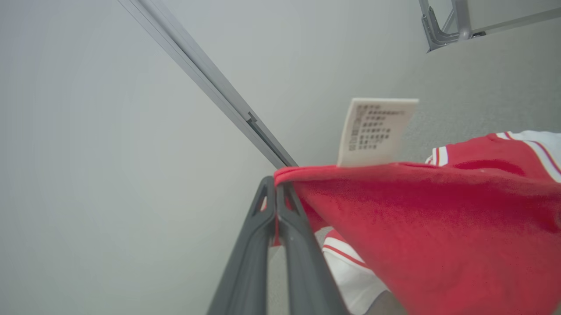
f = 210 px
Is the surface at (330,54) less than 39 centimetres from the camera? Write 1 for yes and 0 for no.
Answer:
0
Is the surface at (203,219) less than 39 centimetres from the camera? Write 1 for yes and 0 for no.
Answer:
0
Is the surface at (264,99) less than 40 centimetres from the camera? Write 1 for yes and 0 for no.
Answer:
0
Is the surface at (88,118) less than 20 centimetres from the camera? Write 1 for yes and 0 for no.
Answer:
0
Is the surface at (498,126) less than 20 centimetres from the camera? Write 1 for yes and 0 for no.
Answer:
0
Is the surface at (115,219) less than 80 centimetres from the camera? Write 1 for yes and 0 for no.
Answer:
1
